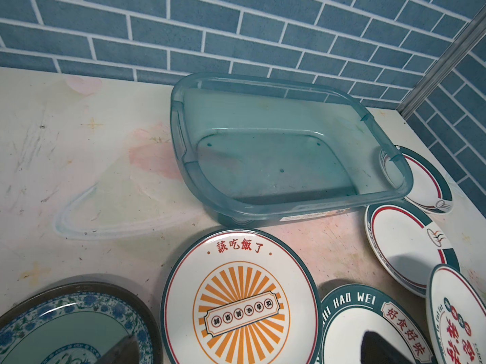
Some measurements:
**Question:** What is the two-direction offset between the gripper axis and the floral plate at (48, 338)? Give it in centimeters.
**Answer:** left by 18.7 cm, down by 10.7 cm

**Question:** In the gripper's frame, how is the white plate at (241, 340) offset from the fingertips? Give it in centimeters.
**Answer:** left by 1.1 cm, down by 14.8 cm, forward by 10.1 cm

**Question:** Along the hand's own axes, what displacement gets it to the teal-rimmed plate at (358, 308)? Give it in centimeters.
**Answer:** right by 14.5 cm, down by 16.5 cm, forward by 15.3 cm

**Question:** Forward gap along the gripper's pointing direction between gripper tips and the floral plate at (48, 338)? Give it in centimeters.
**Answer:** around 7.4 cm

